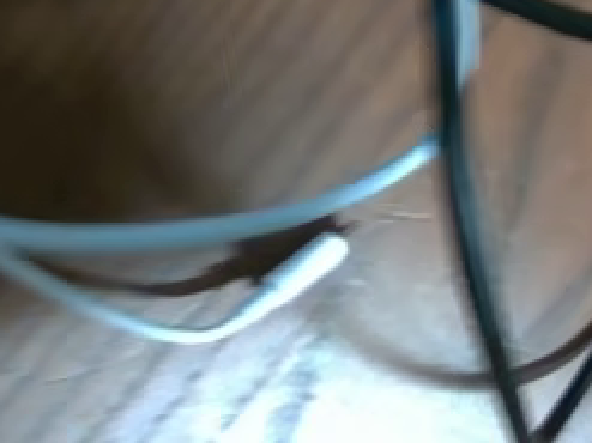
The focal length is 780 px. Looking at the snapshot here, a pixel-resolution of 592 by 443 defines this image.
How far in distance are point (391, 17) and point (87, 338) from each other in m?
0.089

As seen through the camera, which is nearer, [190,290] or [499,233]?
[190,290]

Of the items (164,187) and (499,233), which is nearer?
(164,187)

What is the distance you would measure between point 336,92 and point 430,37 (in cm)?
2.5

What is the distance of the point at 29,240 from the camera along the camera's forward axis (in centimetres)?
14.3

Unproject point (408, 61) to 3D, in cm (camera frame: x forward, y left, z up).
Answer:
(16.6, -2.4, 3.4)

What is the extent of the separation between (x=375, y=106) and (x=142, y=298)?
6.1 centimetres

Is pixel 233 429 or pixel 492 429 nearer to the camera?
pixel 233 429

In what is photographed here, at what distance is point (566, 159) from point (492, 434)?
0.070 m

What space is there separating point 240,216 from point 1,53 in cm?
5.1

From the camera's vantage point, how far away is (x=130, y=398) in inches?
5.98

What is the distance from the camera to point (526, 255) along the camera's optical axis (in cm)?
18.3

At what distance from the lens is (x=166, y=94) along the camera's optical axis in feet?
0.488

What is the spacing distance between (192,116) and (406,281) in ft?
0.193

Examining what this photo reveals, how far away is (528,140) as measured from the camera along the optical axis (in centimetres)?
18.0

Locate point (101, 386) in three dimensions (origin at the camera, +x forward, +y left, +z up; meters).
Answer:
(0.150, 0.036, -0.031)

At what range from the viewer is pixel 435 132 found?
0.170 meters

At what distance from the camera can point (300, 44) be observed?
157mm

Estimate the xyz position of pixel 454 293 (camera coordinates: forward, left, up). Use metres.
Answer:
(0.177, -0.037, -0.017)

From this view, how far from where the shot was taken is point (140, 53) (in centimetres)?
14.6

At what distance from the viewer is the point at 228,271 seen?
15.7 cm
